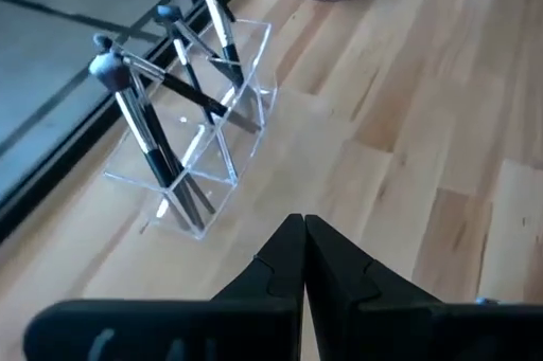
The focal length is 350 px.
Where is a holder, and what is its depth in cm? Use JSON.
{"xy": [214, 148], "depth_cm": 32.8}
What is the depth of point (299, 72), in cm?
38.1
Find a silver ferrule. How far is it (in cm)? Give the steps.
Pixel: (132, 108)
Endpoints: (122, 91), (151, 149)
Apparent span = sqrt((151 - 122)^2 + (149 - 91)^2) = 65 px
True span: about 4.3 cm
Distance from the camera = focal length * true span / apparent span = 350 * 4.3 / 65 = 23.2 cm
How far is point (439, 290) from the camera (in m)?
0.240
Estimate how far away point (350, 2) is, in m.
0.448
